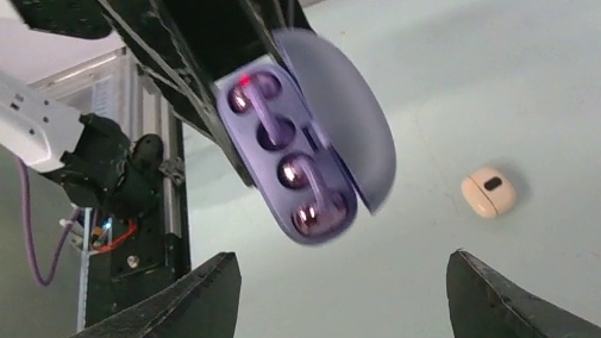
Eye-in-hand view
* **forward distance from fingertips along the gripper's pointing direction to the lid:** 3 centimetres
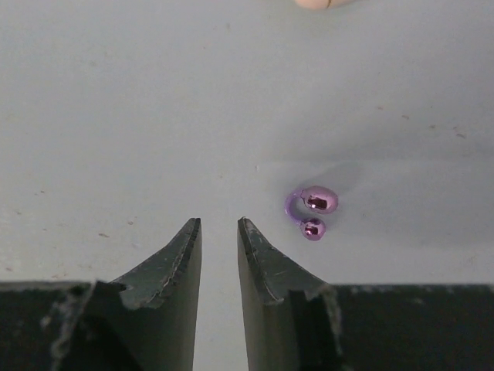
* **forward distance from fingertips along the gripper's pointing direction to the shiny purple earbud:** 3 centimetres
